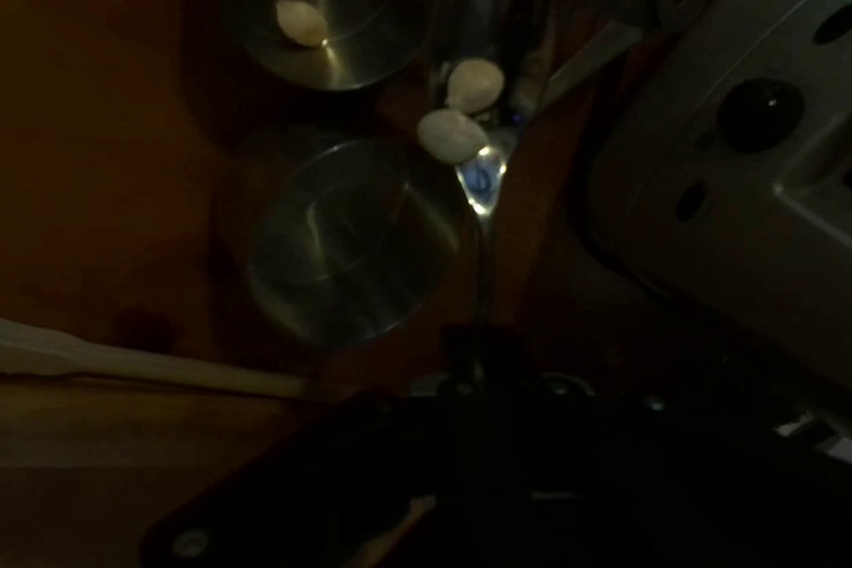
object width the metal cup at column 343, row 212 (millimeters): 87
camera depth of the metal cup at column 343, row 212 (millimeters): 214
